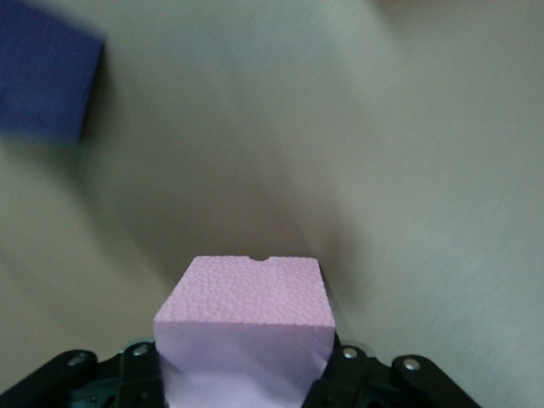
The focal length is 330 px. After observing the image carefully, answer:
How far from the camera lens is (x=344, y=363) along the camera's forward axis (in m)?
0.11

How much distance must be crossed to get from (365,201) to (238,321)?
0.273ft

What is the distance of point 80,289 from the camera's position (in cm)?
19.4

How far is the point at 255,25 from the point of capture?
0.504ft

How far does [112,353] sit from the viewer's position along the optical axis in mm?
196

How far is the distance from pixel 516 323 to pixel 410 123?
0.341 ft

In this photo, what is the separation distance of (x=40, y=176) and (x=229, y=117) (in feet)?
0.39

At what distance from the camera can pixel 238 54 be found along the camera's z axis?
0.16 m

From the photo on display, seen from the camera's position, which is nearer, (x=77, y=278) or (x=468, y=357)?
(x=468, y=357)

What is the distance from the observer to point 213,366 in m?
0.11

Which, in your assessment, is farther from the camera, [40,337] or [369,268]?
[40,337]

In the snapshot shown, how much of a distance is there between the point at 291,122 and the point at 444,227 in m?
0.09

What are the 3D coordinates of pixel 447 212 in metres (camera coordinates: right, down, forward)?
(0.079, 0.002, 0.149)

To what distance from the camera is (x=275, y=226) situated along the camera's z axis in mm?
165

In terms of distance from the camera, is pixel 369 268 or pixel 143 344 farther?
pixel 369 268

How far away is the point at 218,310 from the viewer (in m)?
0.11

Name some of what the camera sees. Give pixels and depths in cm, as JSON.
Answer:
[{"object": "blurred blue block", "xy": [44, 78], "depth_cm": 14.7}]

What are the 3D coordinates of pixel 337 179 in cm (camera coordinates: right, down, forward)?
(3.0, -1.3, 15.6)
